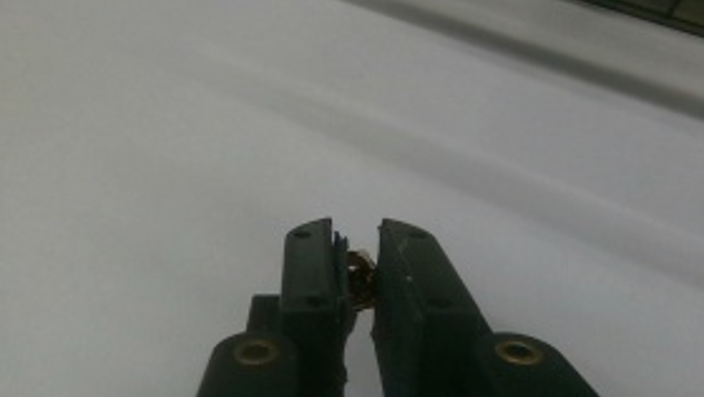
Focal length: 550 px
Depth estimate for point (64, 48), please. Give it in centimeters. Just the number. 21.8
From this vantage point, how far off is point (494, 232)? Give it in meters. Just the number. 0.179
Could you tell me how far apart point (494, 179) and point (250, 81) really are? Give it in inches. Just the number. 3.8
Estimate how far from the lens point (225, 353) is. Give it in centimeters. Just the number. 6.9
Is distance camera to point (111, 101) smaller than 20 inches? yes
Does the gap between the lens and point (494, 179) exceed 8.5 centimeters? yes
